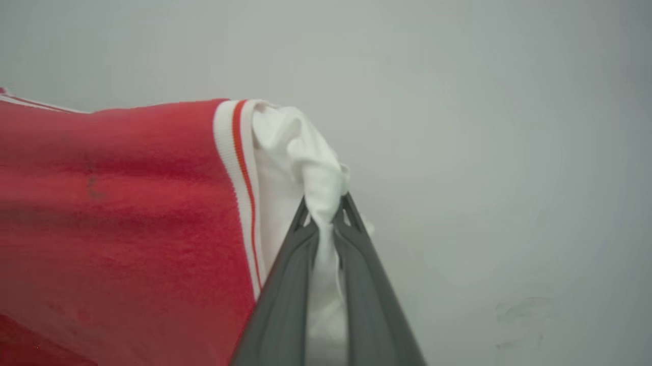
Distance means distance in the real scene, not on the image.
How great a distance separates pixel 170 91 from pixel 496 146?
0.380 meters

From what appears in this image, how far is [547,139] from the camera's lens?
0.873 ft

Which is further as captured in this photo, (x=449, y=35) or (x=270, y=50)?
(x=270, y=50)

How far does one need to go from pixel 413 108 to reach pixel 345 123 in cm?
8.0

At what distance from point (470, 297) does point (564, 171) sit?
0.664 ft

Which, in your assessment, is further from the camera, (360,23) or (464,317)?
(464,317)

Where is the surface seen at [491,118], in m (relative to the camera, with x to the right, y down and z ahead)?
(0.167, -0.061, 0.245)

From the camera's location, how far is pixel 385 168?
0.312 metres

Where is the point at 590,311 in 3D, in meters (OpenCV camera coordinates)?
(0.412, 0.205, 0.357)

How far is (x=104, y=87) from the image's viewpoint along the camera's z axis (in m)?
0.298

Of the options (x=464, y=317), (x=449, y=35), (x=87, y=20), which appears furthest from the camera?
(x=464, y=317)

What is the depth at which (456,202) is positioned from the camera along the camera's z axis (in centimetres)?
26.1

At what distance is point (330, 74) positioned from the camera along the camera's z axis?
271 mm

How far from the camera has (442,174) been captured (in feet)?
0.876

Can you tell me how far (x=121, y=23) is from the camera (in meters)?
0.235

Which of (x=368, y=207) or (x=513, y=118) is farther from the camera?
(x=368, y=207)

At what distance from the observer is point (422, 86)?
0.243m

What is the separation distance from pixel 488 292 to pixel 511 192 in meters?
0.123

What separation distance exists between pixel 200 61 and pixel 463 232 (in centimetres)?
33.9

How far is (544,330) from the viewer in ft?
1.021

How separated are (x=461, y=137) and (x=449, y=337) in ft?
0.844

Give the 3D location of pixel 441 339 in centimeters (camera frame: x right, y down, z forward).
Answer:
(15.1, 20.9, 31.5)

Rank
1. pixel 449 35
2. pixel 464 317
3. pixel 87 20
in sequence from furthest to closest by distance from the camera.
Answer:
pixel 464 317 > pixel 87 20 > pixel 449 35
